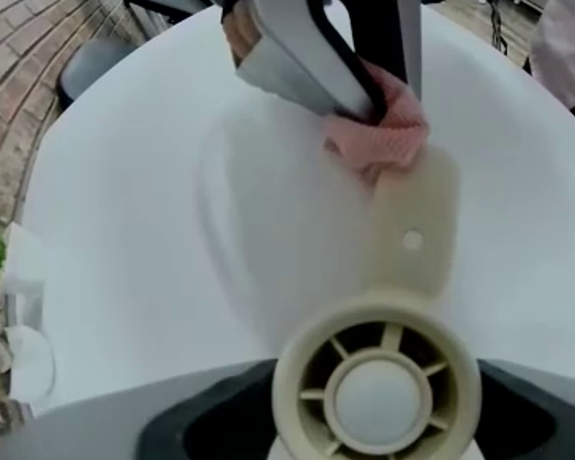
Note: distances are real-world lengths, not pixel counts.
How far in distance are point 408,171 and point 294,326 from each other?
9.3 cm

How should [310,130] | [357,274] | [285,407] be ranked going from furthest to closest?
[310,130], [357,274], [285,407]

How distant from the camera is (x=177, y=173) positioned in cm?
18.0

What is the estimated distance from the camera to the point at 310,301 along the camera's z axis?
0.388 ft

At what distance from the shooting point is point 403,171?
9.4 cm

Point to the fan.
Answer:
(376, 399)

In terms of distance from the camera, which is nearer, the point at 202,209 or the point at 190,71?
the point at 202,209

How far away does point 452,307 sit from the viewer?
0.306 ft

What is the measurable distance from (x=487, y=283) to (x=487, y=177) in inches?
2.70

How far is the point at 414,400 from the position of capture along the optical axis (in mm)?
63

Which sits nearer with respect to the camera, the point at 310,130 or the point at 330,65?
the point at 330,65

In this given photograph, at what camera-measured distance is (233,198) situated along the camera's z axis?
0.509 ft

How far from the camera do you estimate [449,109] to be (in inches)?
5.25

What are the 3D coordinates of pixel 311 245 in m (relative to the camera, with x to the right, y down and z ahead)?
(0.013, 0.008, 0.128)

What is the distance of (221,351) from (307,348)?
60 mm

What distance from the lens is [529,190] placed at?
3.80 inches

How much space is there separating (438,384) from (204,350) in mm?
119

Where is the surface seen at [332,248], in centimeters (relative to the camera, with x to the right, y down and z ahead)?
(2.3, 1.0, 12.4)
